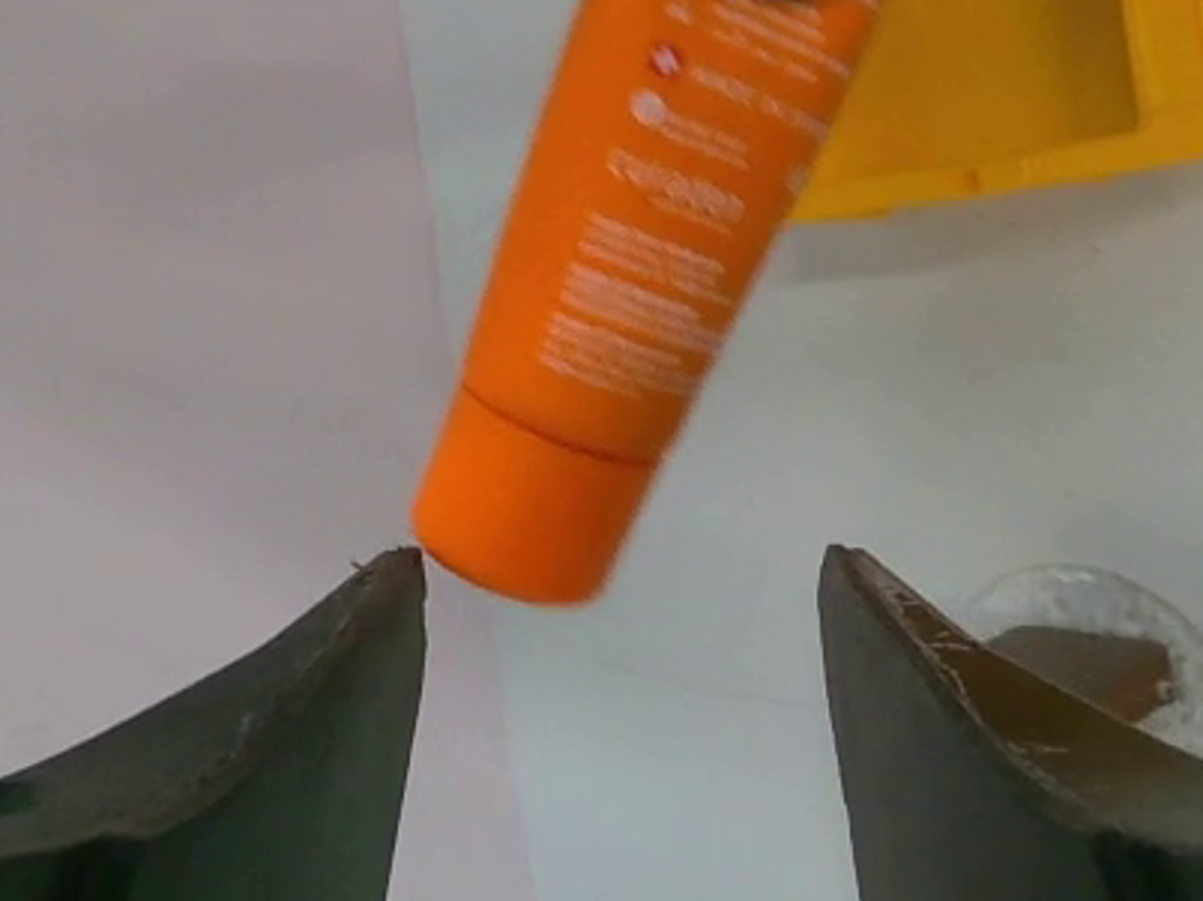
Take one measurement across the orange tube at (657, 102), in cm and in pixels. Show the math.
Physical span ≈ 3.2 cm
Edges: (560, 66), (809, 160)
Span in the image = √((809 - 560)² + (160 - 66)²) = 266 px
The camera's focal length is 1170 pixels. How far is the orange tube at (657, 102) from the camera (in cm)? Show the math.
Depth = focal length · physical span / span in the image = 1170 · 3.2 / 266 = 14.1 cm
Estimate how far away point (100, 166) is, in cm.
57.9
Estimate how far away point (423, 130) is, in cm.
69.3
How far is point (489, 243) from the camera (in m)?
0.66
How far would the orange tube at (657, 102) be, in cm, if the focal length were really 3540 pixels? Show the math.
Depth = focal length · physical span / span in the image = 3540 · 3.2 / 266 = 42.6 cm
